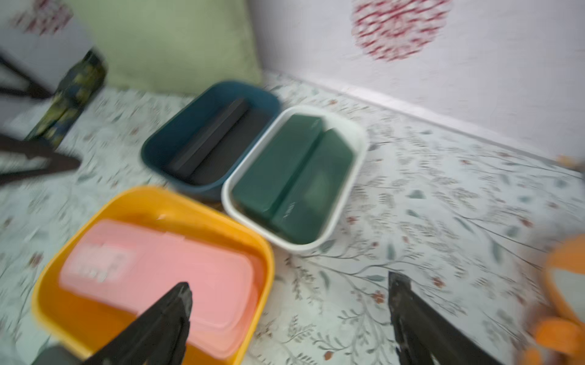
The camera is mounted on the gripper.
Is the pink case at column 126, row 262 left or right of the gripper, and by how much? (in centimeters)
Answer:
It comes to 19.6 cm to the left.
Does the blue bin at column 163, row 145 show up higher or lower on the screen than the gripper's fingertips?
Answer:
The blue bin at column 163, row 145 is higher in the image.
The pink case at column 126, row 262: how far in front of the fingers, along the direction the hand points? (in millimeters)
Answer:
111 mm forward.
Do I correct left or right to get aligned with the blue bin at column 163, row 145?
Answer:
Left.
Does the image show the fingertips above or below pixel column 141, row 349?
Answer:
In the image, the fingertips are above pixel column 141, row 349.
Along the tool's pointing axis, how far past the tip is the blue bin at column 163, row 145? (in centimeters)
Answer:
28.1 cm ahead.
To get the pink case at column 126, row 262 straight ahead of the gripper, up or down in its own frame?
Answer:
The gripper should go down.
